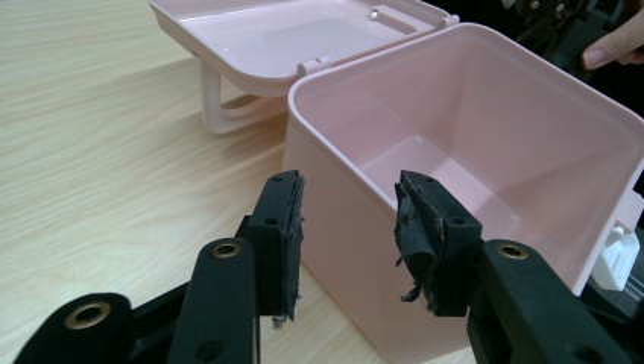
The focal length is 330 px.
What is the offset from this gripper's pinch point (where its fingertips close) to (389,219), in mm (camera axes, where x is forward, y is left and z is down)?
(36, -20, 15)

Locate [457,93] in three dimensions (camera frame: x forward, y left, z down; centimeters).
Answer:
(31.2, -12.9, -8.5)

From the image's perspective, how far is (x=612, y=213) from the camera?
0.543 ft

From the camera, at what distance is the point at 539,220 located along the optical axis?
1.002 ft

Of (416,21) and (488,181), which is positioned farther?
(488,181)

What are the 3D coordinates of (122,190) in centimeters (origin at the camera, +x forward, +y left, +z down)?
(25.5, 15.6, 0.6)

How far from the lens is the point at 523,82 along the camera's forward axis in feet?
0.895

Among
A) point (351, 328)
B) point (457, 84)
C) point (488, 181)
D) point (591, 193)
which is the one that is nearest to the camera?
point (351, 328)

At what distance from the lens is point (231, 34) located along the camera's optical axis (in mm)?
276

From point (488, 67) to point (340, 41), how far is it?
0.132 meters

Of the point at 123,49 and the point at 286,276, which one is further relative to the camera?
the point at 123,49

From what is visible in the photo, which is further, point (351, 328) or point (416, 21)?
point (416, 21)

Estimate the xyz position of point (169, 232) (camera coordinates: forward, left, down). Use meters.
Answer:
(0.243, 0.113, 0.037)

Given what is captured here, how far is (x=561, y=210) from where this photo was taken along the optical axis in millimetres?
285

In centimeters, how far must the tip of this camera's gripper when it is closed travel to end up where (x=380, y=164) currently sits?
22.1

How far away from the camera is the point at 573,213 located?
0.901 feet

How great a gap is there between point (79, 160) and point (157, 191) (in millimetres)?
70

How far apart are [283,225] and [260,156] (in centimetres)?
23.5

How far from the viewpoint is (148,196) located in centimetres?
25.7

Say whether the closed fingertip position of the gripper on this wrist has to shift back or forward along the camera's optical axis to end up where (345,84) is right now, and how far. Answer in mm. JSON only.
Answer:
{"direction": "forward", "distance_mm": 104}

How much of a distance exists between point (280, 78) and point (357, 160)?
5.29 inches

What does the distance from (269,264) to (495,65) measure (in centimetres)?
28.7

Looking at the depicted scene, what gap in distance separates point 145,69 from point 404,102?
0.881ft

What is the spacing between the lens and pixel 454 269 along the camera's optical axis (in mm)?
76

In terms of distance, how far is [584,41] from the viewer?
0.282 meters

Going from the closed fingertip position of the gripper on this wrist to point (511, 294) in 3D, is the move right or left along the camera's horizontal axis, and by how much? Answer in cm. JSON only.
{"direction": "right", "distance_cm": 2.3}

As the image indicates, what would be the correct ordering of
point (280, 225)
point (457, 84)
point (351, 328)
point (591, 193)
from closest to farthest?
point (280, 225) → point (351, 328) → point (591, 193) → point (457, 84)
